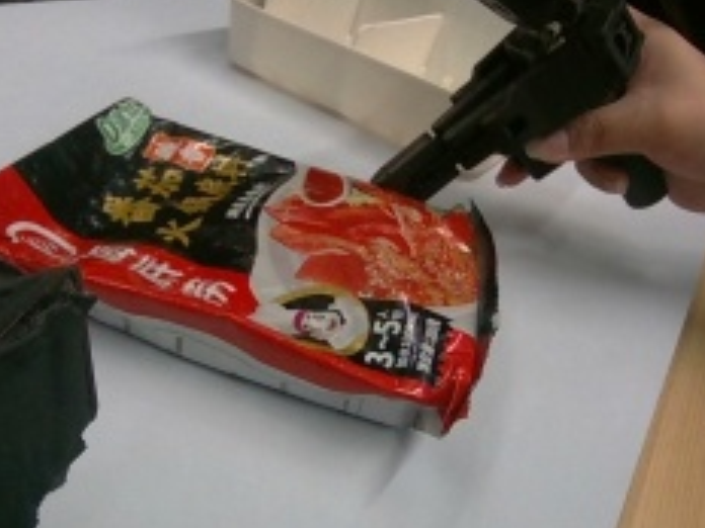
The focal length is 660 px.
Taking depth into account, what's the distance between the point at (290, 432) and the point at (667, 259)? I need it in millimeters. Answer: 291
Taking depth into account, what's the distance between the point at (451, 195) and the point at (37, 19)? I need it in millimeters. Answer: 322
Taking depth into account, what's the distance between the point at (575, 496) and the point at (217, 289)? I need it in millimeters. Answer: 147
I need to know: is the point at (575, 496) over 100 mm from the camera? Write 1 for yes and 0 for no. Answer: 1
